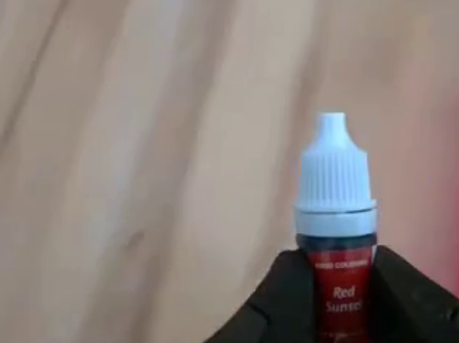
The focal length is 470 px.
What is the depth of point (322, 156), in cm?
9.6
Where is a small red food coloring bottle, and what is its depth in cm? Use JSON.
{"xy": [337, 205], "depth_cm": 9.3}
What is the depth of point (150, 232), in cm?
18.9
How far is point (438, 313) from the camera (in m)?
0.071
